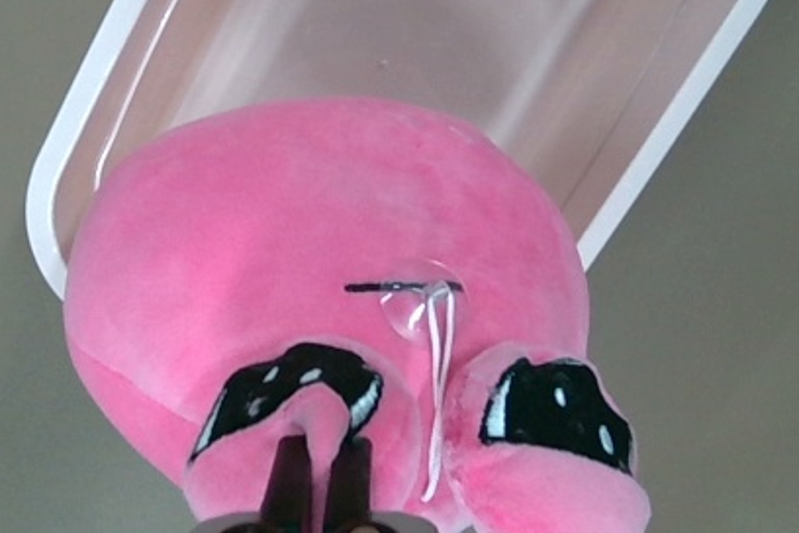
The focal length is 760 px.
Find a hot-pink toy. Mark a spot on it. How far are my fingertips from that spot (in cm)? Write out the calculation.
Where the fingertips would meet: at (324, 479), depth ≈ 16.4 cm
Hot-pink toy: at (328, 269), depth ≈ 20.0 cm
Forward = object depth - fingertip depth = 20.0 - 16.4 = 3.6 cm
Right of the fingertips ≈ -0.2 cm
Down from the fingertips ≈ -4.2 cm
Total distance = √(forward² + right² + down²) = √(3.6² + (-0.2)² + (-4.2)²) = 5.5 cm
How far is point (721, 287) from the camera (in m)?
0.500
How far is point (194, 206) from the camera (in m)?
0.218
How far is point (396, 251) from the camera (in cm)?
20.5
